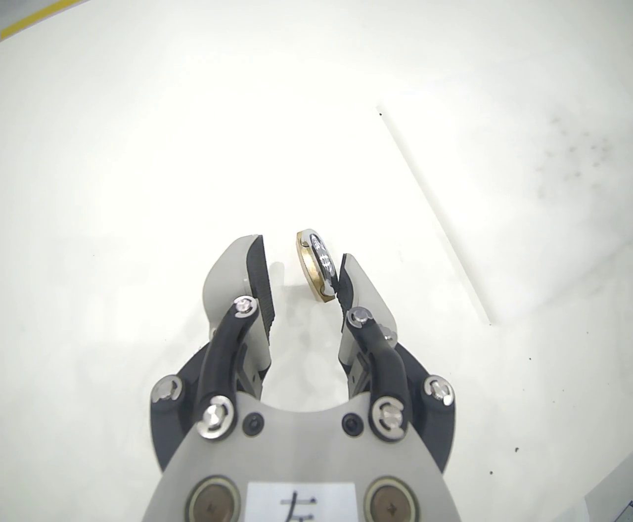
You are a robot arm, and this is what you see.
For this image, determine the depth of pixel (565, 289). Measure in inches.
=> 7.1 in.
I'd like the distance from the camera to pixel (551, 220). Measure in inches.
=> 7.3 in.
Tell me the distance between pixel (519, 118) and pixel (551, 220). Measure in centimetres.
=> 9.5 cm.
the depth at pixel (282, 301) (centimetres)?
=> 16.3 cm.
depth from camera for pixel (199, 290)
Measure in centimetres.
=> 16.0 cm.
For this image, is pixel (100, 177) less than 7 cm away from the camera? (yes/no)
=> No.
